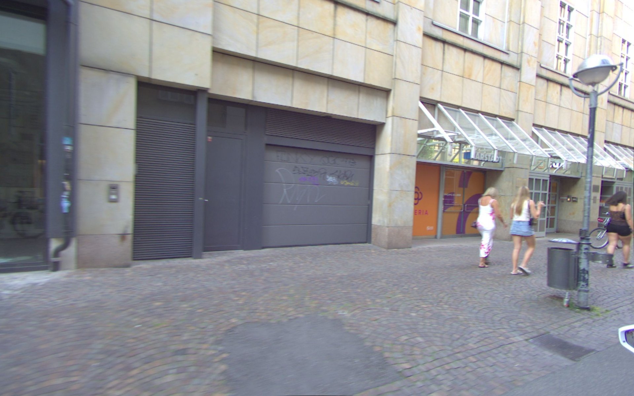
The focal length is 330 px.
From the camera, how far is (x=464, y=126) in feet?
32.2

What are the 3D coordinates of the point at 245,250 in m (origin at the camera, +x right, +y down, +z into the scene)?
(-1.59, 1.04, 7.02)

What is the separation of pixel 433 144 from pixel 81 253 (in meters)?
8.58

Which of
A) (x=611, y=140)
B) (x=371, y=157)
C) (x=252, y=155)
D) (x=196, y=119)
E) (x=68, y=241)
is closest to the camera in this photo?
(x=68, y=241)

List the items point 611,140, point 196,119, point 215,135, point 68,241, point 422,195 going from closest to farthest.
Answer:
point 68,241 → point 196,119 → point 215,135 → point 422,195 → point 611,140

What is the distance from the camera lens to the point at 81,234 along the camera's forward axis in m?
5.19

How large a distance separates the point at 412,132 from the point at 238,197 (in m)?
4.73

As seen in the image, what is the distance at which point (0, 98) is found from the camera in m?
9.80

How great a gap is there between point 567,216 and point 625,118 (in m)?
5.48

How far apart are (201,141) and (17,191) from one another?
638cm

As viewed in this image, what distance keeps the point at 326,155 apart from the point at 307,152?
577mm

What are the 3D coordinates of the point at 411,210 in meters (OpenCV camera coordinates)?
(2.86, 0.29, 10.06)

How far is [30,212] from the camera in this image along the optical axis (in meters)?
4.89

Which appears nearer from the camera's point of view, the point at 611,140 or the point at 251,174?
the point at 251,174

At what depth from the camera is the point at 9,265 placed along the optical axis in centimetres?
479

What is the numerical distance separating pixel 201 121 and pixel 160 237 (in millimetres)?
2358

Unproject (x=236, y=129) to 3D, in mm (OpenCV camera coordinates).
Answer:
(-1765, -1450, 6927)

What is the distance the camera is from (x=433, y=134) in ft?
29.7

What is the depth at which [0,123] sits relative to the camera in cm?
983

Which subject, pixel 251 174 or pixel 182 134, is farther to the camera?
pixel 251 174

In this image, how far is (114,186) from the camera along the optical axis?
211 inches

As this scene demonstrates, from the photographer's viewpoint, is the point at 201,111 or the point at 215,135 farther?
the point at 215,135

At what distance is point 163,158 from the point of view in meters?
5.98
